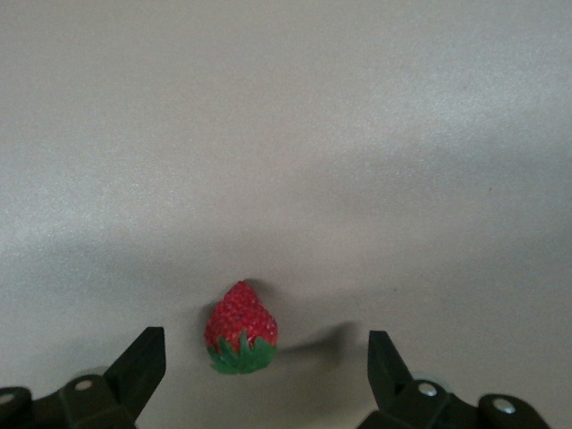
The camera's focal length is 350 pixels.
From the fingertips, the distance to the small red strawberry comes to one inch.
